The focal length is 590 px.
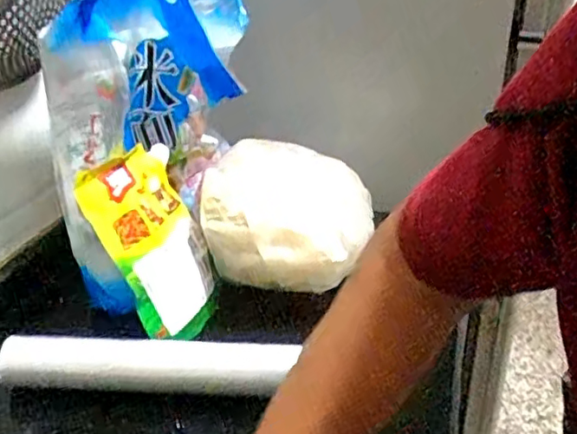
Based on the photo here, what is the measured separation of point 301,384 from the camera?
375 millimetres

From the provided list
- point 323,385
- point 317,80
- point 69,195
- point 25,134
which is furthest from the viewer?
point 317,80

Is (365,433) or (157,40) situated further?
(157,40)

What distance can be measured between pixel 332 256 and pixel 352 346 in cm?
23.8

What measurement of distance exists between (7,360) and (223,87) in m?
0.38

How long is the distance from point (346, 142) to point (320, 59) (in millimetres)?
188

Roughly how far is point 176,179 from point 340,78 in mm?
350

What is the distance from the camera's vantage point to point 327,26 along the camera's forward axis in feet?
2.82

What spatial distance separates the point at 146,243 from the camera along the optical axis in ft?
1.89

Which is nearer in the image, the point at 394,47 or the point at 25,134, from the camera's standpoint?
the point at 25,134

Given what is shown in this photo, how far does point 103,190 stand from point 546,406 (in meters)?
1.37

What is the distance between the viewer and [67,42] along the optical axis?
1.726ft

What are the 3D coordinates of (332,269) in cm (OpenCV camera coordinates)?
(4.5, 5.4, 60.8)

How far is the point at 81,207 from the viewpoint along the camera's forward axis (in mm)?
521

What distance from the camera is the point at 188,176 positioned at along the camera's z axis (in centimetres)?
75.2

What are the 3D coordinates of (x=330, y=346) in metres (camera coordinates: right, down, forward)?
(0.026, 0.081, 0.369)

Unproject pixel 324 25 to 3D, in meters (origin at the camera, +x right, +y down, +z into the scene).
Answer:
(0.052, -0.278, 0.856)

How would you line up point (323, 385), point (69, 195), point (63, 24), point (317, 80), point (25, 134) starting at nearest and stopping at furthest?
1. point (323, 385)
2. point (63, 24)
3. point (69, 195)
4. point (25, 134)
5. point (317, 80)

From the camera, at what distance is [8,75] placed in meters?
0.57

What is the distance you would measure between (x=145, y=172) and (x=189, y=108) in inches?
4.62

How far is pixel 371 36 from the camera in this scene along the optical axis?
3.101 feet

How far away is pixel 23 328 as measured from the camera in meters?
0.60

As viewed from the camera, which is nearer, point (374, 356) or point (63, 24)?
point (374, 356)
